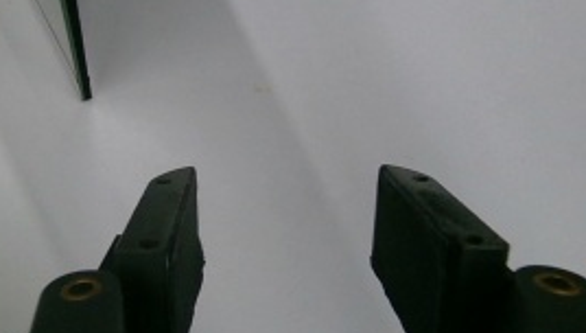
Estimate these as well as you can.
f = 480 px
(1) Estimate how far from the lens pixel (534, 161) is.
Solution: Pixel (534, 161) has a depth from the camera of 28.4cm.
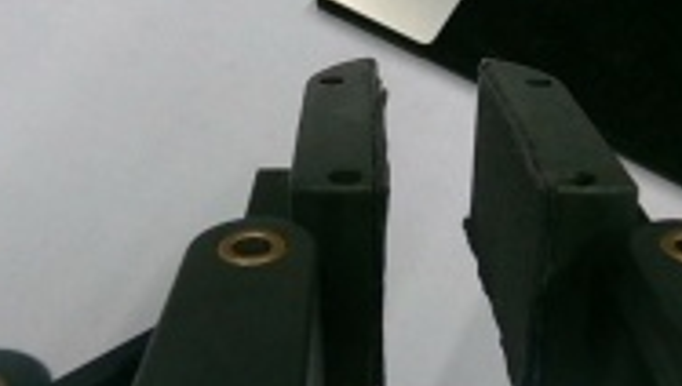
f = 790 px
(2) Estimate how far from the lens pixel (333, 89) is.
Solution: Pixel (333, 89) has a depth from the camera of 10.7cm.
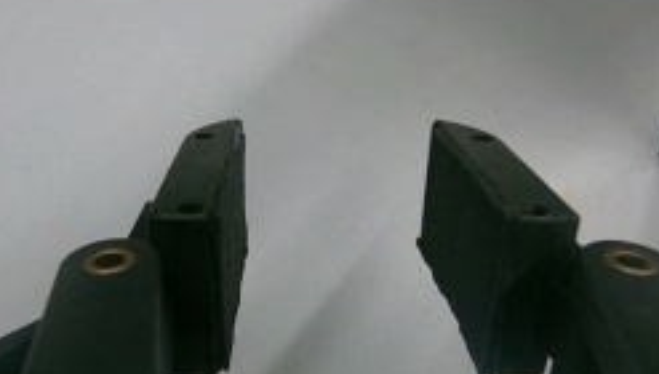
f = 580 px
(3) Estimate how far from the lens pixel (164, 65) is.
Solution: Pixel (164, 65) has a depth from the camera of 17.3cm.
